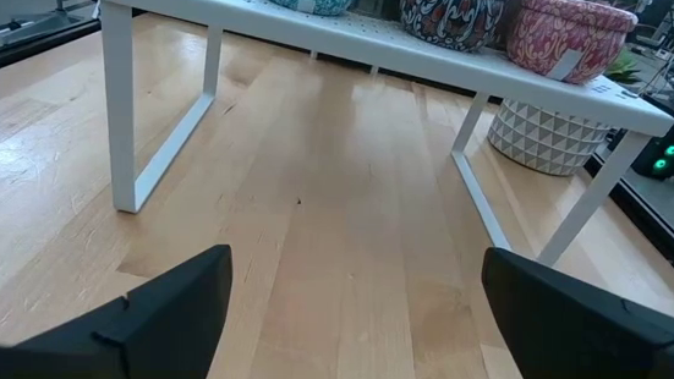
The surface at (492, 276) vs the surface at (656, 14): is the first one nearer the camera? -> yes
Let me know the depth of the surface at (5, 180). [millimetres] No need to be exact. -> 273 mm
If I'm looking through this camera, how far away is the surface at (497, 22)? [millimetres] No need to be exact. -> 233 mm
